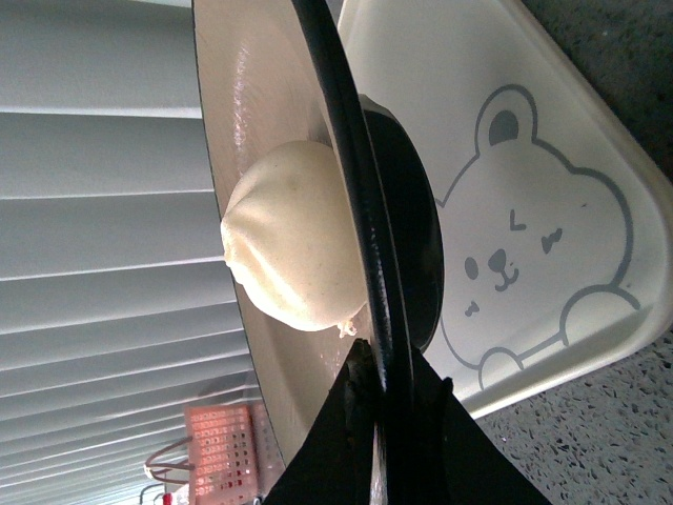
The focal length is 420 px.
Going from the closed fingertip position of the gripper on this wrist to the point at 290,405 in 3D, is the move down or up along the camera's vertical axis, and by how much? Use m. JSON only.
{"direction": "down", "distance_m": 0.053}

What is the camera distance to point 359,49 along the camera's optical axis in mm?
274

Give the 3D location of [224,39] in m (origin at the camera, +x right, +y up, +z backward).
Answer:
(-0.048, 0.093, -0.177)

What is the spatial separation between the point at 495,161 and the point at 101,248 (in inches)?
21.35

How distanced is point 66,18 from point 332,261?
0.359 metres

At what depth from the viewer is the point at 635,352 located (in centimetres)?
12.0

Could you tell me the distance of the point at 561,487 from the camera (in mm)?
149

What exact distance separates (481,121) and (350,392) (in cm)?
13.3

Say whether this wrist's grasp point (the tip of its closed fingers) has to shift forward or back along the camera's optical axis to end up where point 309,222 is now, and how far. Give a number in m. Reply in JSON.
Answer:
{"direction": "forward", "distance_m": 0.021}

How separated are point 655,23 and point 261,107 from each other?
145 millimetres

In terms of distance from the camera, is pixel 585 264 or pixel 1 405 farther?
pixel 1 405

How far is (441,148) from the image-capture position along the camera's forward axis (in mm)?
197

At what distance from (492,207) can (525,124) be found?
34 millimetres

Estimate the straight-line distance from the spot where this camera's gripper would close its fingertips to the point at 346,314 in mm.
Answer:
31

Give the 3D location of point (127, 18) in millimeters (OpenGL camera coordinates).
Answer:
(-175, 200, -346)

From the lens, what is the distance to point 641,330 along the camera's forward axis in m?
0.111

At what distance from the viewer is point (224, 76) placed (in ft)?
0.647

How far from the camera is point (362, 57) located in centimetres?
27.1

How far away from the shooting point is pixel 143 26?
1.151 ft

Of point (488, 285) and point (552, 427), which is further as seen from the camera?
point (488, 285)

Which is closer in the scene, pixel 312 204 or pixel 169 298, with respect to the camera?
pixel 312 204

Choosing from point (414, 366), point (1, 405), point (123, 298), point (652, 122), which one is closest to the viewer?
point (414, 366)

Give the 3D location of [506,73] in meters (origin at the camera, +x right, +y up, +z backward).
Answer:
(0.062, 0.068, -0.153)

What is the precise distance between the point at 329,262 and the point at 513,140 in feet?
0.282

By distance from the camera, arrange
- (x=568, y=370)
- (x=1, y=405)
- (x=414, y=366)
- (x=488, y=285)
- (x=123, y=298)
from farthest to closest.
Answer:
(x=1, y=405) > (x=123, y=298) > (x=488, y=285) > (x=568, y=370) > (x=414, y=366)

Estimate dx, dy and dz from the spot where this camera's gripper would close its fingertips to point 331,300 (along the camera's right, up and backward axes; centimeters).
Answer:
(-0.9, 1.0, -2.4)

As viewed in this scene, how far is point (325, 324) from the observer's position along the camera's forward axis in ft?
0.433
